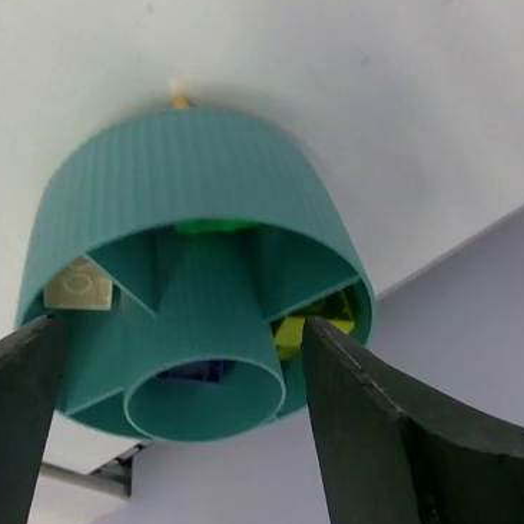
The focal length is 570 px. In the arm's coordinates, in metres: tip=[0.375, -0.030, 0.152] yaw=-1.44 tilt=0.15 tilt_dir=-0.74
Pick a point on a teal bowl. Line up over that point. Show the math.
Teal bowl: at (191, 178)
Spot straight below the gripper: (167, 195)
Gap right in the image ≈ 0.009 m
Gap up in the image ≈ -0.002 m
Image right, in the arm's axes = (cos(yaw), sin(yaw)) = (cos(-1.44), sin(-1.44)) = (0.130, -0.991)
Image up, in the arm's axes = (-sin(yaw), cos(yaw)) = (0.991, 0.130)
Move = gap right × image right + gap up × image up = 0.009 × (0.130, -0.991) + (-0.002) × (0.991, 0.130) = (-0.001, -0.009) m
New position = tip + move = (0.375, -0.030) + (-0.001, -0.009) = (0.374, -0.039) m
Length of the move = √((-0.001)² + (-0.009)²) = 0.009 m
Lined up already (within 0.02 m)? 0.009 < 0.02, so yes
